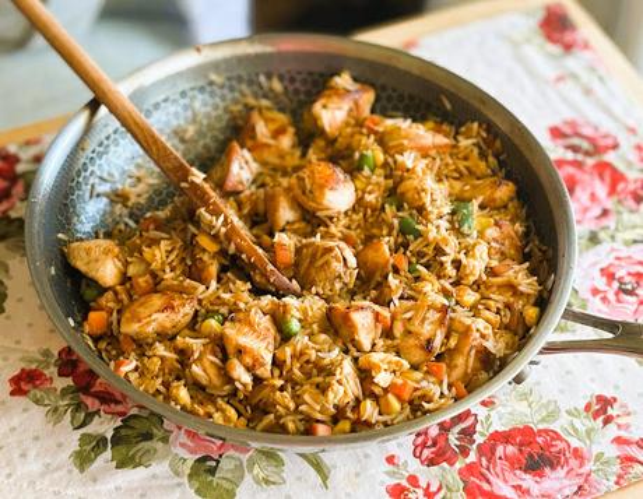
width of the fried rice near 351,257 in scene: 9.9 inches
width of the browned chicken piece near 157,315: 0.9 inches
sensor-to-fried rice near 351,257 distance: 29.0 inches
